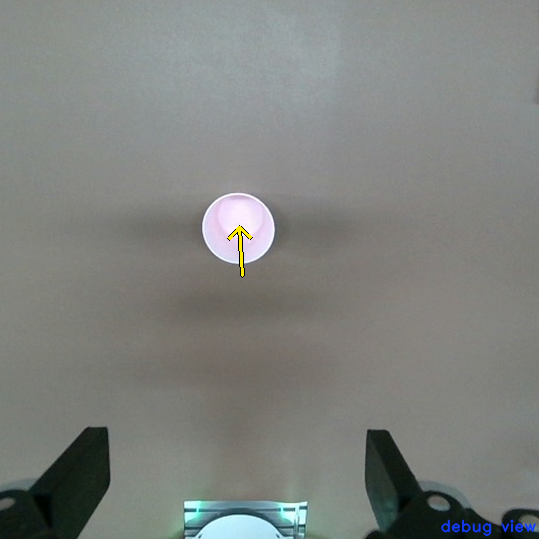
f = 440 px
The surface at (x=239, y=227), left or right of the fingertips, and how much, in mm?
24 to the left
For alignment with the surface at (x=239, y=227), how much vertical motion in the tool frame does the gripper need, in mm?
87 up
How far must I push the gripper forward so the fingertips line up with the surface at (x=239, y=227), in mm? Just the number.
373
